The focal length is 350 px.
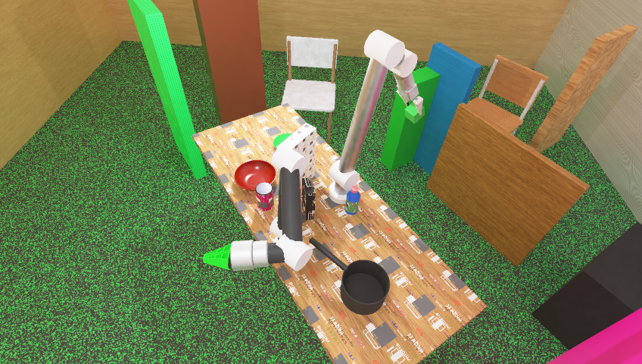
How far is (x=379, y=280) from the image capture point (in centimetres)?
132.9

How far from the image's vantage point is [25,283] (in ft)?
7.35

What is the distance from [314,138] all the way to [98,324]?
1.75 m

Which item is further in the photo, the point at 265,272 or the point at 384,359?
the point at 265,272

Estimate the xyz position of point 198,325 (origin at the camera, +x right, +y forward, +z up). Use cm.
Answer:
(-73.2, 211.0, -85.9)

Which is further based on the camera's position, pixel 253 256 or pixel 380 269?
pixel 380 269

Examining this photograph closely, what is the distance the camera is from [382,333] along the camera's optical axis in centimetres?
121.2

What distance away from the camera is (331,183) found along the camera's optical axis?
162.5 cm

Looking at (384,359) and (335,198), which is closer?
(384,359)

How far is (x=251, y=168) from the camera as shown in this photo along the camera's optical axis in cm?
169.3

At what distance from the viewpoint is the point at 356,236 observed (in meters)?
1.48

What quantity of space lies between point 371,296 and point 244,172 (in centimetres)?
81.2

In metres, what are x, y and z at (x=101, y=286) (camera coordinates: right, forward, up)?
(-1.398, 2.249, -0.664)

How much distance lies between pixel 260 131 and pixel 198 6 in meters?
1.03

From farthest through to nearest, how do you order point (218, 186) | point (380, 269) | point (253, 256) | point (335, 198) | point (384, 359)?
point (218, 186) → point (335, 198) → point (380, 269) → point (384, 359) → point (253, 256)

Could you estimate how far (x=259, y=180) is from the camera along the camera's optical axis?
1.66 meters

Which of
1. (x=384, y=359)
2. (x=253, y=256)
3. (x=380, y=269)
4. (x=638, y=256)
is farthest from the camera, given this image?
(x=638, y=256)

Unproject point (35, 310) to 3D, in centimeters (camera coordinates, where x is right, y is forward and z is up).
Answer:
(-172.5, 212.7, -77.4)

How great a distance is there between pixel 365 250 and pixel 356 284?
15.8 centimetres

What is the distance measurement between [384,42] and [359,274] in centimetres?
83.8

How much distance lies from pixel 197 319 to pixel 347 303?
129.0 cm

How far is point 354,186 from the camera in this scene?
1.47 m

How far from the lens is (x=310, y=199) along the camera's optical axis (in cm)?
142.3
